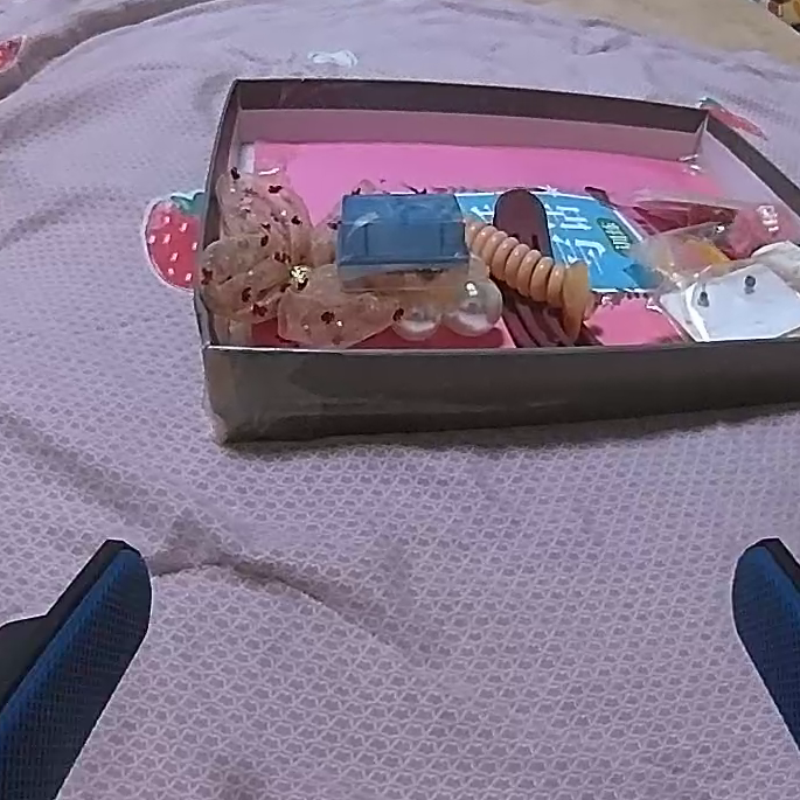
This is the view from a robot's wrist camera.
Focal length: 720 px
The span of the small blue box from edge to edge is 2.7 centimetres.
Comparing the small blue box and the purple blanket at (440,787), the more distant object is the small blue box.
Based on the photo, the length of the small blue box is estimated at 4.3 centimetres.
